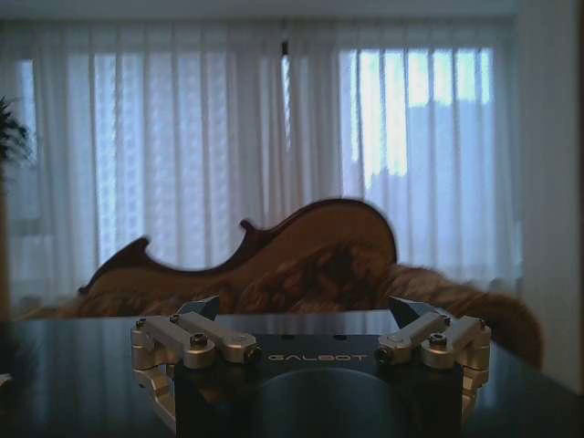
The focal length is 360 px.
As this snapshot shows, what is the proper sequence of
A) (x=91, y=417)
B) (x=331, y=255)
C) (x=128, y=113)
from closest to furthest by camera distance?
1. (x=91, y=417)
2. (x=331, y=255)
3. (x=128, y=113)

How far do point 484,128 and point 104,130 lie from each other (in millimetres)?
2747

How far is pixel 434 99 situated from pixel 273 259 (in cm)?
174.5

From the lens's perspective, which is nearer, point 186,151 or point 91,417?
point 91,417

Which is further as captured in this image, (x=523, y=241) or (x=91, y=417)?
(x=523, y=241)

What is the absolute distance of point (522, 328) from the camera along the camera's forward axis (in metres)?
1.071

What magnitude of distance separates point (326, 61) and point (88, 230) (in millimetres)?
2084

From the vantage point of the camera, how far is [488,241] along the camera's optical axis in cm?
261.1

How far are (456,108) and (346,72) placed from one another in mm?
853

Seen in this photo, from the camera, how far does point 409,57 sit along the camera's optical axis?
259.7cm

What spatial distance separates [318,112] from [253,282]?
1.438m

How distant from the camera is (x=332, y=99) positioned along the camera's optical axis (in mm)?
2586

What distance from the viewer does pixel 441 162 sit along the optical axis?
2.598 m

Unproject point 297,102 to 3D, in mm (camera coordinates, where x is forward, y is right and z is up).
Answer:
(2575, 66, 854)

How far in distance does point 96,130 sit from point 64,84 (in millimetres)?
396

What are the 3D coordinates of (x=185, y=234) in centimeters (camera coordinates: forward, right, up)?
(252.5, -72.3, -9.3)

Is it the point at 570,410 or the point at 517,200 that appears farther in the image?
the point at 517,200

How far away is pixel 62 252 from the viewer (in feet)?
8.215

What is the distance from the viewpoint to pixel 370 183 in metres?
2.588

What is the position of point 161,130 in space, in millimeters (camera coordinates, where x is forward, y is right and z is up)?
(2512, -895, 642)

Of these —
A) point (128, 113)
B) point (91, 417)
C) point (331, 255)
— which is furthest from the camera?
point (128, 113)

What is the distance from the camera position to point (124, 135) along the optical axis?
2.503 meters

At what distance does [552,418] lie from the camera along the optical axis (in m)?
0.338
